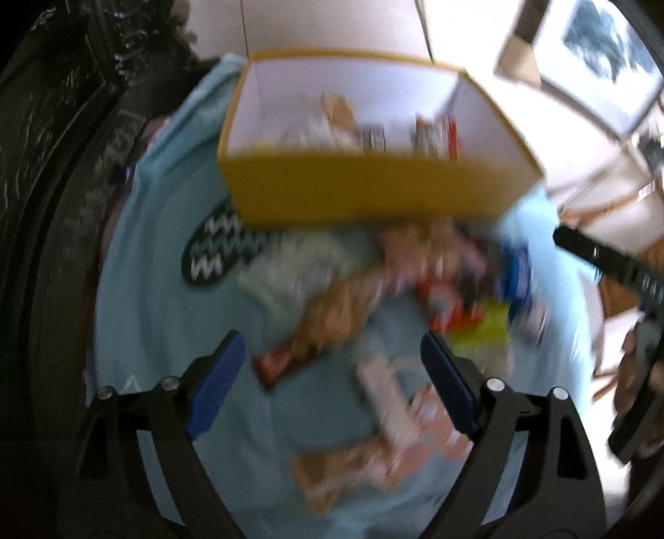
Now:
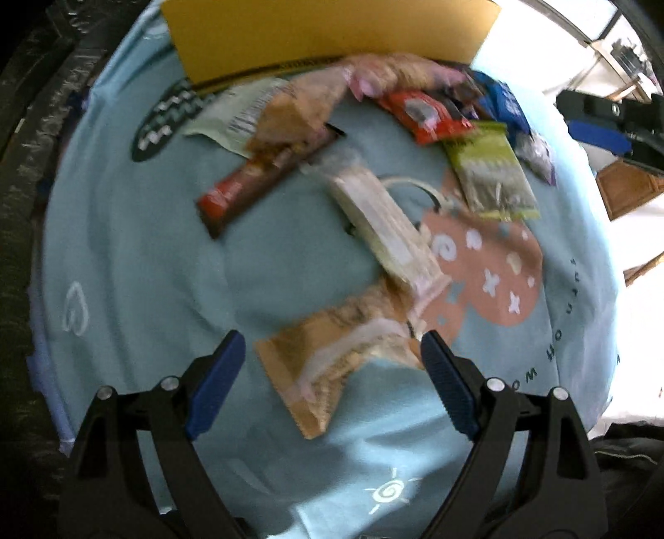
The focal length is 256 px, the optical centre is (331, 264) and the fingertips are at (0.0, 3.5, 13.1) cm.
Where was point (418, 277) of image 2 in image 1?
[401, 440]
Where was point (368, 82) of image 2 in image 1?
[403, 281]
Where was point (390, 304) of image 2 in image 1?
[381, 450]
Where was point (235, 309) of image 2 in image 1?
[277, 439]
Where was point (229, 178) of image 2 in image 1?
[280, 350]
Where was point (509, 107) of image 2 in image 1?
[520, 282]
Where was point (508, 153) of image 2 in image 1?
[503, 334]
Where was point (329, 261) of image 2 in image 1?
[344, 418]
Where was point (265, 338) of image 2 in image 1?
[295, 459]
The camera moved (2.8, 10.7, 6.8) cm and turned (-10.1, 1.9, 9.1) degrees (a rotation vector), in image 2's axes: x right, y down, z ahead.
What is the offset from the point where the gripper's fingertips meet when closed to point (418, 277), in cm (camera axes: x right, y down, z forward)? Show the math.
Match in image 1: (401, 440)
Lens distortion: too large to triangulate
Depth ≈ 14.4 cm
Right of the camera ≈ 5.1 cm
Down from the camera ≈ 0.8 cm
From the fingertips = (right, down, depth) - fingertips = (5.1, 0.8, 14.4) - (0.0, 3.5, 13.1) = (5.1, -2.7, 1.3) cm
If I closed now, would that point be between the fingertips? no
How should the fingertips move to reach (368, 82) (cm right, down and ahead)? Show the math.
Match in image 1: (403, 281)
Lens distortion: too large to triangulate
Depth ≈ 16.2 cm
Right of the camera ≈ 2.9 cm
Down from the camera ≈ -14.3 cm
From the fingertips = (right, down, depth) - fingertips = (2.9, -14.3, 16.2) - (0.0, 3.5, 13.1) = (2.9, -17.8, 3.1) cm
If I closed now, would that point be between the fingertips? no
